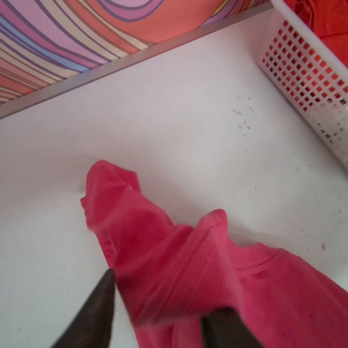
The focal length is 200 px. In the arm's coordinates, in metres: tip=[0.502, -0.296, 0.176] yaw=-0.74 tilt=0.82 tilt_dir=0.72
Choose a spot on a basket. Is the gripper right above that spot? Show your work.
Basket: at (328, 99)
Spot straight below the gripper: (138, 260)
Gap right in the picture: about 0.267 m
Gap up in the picture: about 0.202 m
Picture right, in the arm's axes = (cos(yaw), sin(yaw)) = (cos(-0.74), sin(-0.74)) = (0.738, -0.674)
Picture up, in the arm's axes = (-sin(yaw), cos(yaw)) = (0.674, 0.738)
Move = gap right * picture right + gap up * picture up = 0.267 * (0.738, -0.674) + 0.202 * (0.674, 0.738) = (0.333, -0.031) m
New position = tip + move = (0.502, -0.296) + (0.333, -0.031) = (0.835, -0.327) m
Length of the move = sqrt(0.333^2 + (-0.031)^2) = 0.334 m
Lined up (within 0.02 m)? 0.334 >= 0.02, so no
